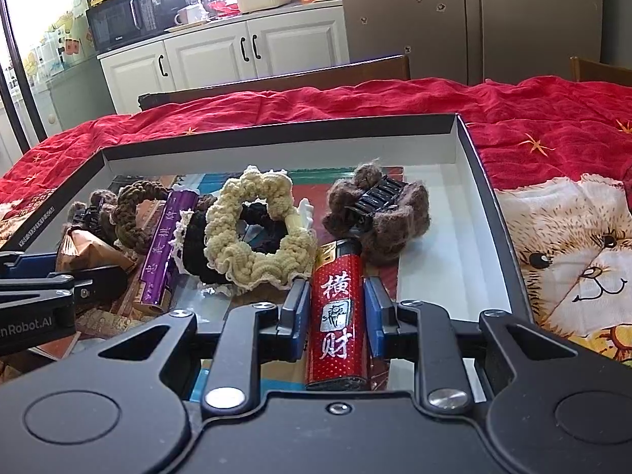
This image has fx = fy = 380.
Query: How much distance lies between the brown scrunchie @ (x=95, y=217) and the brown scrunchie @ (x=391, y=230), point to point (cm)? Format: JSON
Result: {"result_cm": 19.6}
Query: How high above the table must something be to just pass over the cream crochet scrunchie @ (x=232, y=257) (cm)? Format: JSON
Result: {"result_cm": 4.4}
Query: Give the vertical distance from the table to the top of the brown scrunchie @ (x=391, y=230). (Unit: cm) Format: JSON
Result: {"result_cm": 3.3}
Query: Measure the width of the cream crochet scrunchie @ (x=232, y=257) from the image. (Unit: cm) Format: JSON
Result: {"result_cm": 5.1}
